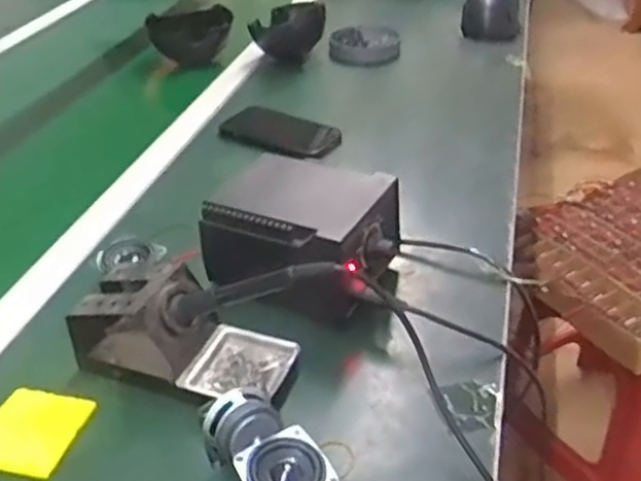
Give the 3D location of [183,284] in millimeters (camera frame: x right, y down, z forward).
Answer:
(-103, 33, 530)

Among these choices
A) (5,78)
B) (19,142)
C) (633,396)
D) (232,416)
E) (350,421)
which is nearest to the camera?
(232,416)

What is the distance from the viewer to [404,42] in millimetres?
1417

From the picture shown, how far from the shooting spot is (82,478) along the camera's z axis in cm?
47.7

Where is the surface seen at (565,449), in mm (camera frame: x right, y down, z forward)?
(406, 346, 1163)

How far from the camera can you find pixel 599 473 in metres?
1.162

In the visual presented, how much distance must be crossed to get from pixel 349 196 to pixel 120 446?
26.4cm

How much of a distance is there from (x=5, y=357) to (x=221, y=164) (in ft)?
0.970

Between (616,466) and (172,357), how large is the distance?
0.924m

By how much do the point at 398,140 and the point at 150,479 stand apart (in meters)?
0.702

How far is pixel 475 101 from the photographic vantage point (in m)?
1.215

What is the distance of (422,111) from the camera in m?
1.052

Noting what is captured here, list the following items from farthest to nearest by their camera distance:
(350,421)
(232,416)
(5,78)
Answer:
(5,78)
(350,421)
(232,416)

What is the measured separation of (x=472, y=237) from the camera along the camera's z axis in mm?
993

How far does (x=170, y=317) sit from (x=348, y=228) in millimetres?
151

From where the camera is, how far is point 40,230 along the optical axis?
3.106 ft

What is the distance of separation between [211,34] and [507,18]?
18.84 inches

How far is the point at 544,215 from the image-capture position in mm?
1124

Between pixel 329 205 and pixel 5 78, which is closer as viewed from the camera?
pixel 329 205

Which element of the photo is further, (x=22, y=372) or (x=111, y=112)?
(x=111, y=112)

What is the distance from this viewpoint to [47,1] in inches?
65.33

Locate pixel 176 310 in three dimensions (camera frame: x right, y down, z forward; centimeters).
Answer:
(-10.4, 5.1, 51.0)

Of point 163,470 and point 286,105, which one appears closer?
point 163,470
